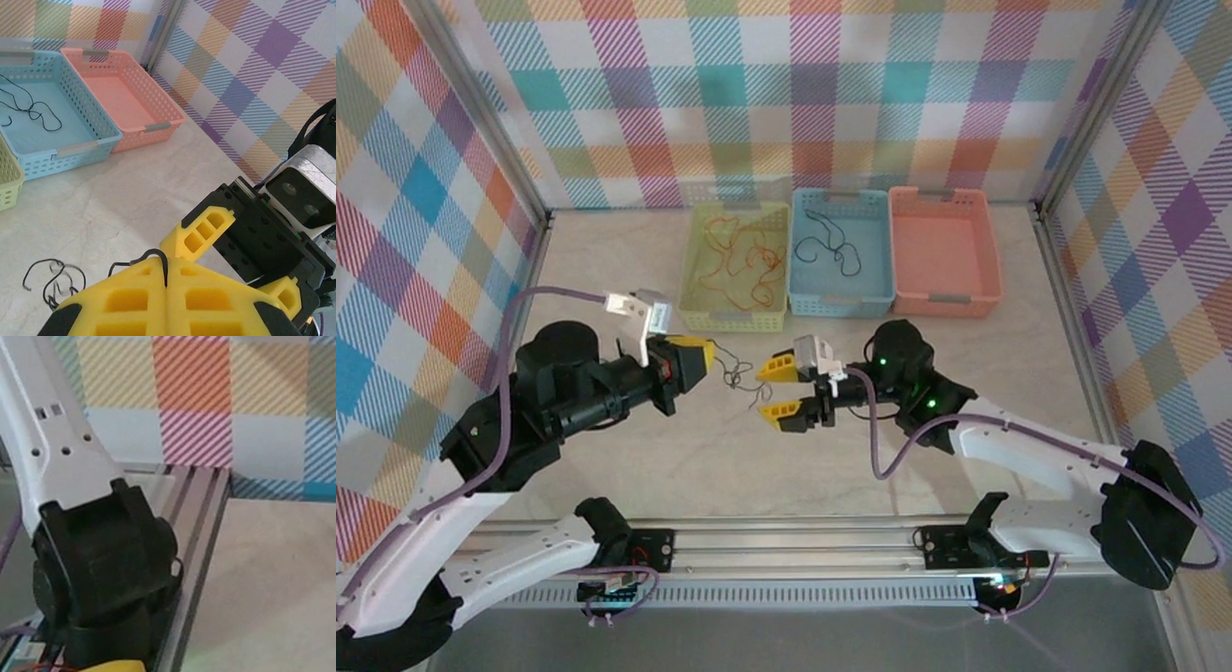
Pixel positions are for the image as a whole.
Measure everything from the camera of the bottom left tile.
What distance separates the spot at (98, 350) from the camera?
A: 1241 millimeters
B: 679 millimeters
C: 2268 millimeters
-> B
What depth does the camera see the spot at (271, 347) at?
A: 2444 millimeters
B: 1237 millimeters
C: 317 millimeters
D: 626 millimeters
-> D
closer to camera: the spot at (5, 556) or the spot at (199, 442)?
A: the spot at (5, 556)
B: the spot at (199, 442)
-> A
camera-to-spot at (217, 490) minus camera-to-spot at (59, 377)?
A: 260 millimeters
B: 126 millimeters
-> A
Range to the spot at (240, 427)?
A: 344 millimeters
B: 689 millimeters
C: 1378 millimeters
-> B
